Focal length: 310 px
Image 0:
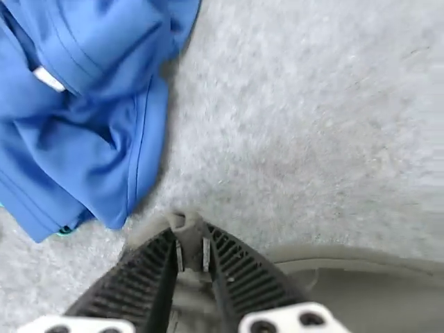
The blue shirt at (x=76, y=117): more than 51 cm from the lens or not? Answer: No
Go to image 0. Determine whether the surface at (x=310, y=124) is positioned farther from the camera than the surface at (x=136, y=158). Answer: Yes
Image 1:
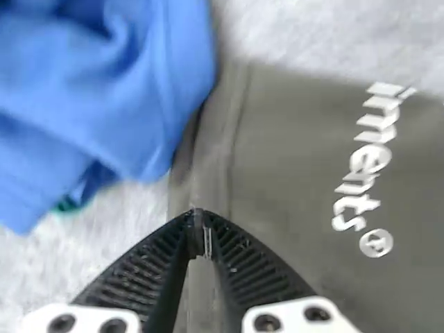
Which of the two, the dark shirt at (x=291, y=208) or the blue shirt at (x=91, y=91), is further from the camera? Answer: The dark shirt
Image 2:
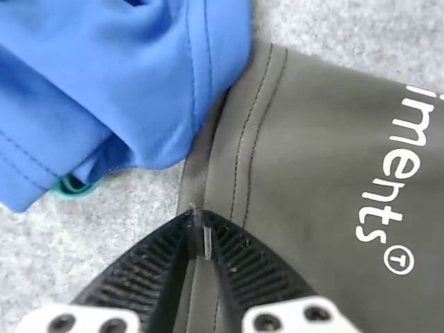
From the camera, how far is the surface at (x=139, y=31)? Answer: 10.0 cm
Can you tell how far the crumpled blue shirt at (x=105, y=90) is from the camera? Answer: 9.4 cm
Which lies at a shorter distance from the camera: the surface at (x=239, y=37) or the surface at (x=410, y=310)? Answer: The surface at (x=239, y=37)
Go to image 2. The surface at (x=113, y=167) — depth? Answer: 12.2 cm
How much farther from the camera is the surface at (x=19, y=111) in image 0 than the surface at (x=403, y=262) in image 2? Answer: 6.9 cm
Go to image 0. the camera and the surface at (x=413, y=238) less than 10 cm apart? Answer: No
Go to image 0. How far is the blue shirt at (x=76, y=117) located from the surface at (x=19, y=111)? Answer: 3.3 cm
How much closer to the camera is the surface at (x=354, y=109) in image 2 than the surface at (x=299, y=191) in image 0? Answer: 13.8 cm
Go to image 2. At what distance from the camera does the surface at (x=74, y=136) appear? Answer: 10.4 cm
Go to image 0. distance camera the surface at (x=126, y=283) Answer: 8.8 cm
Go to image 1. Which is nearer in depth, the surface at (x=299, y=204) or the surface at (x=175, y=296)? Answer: The surface at (x=175, y=296)
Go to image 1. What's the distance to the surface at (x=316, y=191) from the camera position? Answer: 13.1 cm
